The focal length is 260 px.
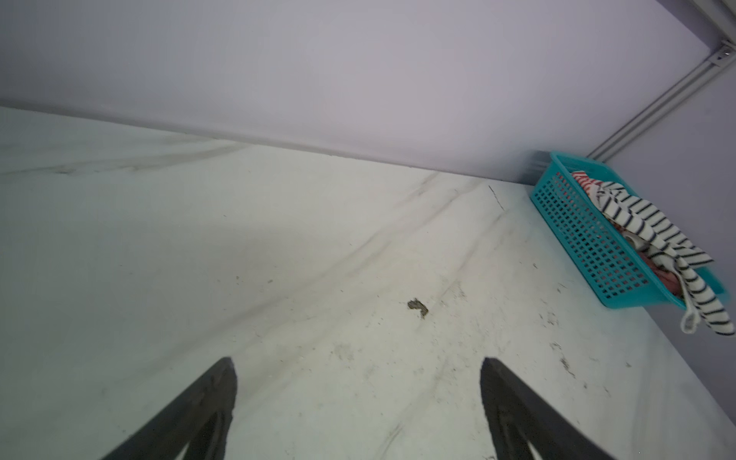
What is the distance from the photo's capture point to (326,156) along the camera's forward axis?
45.7 cm

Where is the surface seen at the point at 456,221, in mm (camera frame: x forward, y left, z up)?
(490, -179, 10)

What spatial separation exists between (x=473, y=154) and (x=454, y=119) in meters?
0.125

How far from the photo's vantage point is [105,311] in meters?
0.234

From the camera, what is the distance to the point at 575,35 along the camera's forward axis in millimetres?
424

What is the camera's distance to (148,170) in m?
0.324

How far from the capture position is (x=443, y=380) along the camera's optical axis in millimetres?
310

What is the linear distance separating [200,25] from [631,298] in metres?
0.778

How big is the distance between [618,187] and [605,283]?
0.252m

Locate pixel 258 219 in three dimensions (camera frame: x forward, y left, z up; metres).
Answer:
(0.342, 0.136, 0.010)

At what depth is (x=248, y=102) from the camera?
39.6 cm

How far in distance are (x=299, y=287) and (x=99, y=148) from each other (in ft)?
0.960

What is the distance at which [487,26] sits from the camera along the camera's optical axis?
0.383 m

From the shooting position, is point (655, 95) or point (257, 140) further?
point (655, 95)

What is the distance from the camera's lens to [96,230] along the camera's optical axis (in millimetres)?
266

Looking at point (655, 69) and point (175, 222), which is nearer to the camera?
point (175, 222)

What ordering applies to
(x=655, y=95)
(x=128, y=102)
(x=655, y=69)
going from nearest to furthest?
(x=128, y=102)
(x=655, y=69)
(x=655, y=95)
